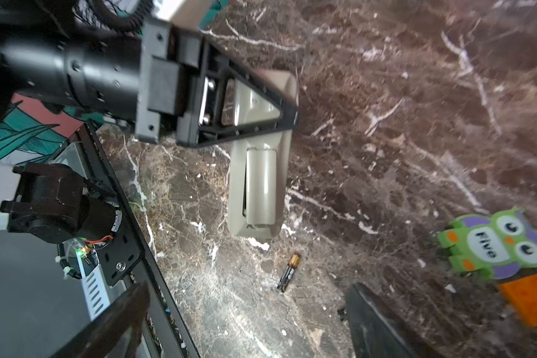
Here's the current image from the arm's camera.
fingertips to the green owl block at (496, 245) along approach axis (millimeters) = 88
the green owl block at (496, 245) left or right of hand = right
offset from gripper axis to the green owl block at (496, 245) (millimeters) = right 235, down 62
